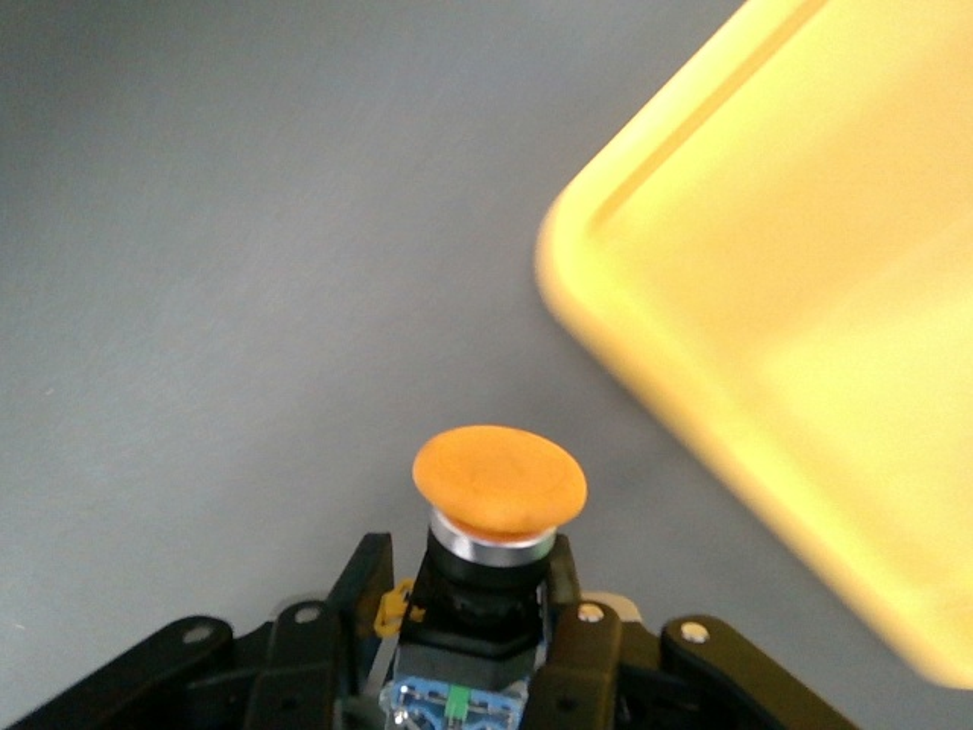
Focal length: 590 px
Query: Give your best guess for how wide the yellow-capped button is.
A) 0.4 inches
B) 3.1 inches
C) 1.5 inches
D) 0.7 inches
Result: C) 1.5 inches
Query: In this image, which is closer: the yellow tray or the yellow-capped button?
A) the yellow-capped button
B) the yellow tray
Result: A) the yellow-capped button
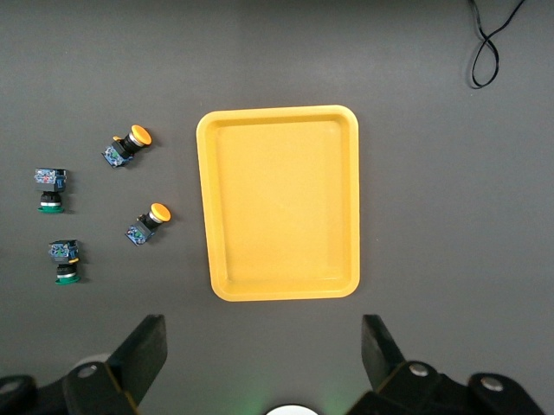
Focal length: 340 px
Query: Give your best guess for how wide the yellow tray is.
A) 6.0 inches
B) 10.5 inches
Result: B) 10.5 inches
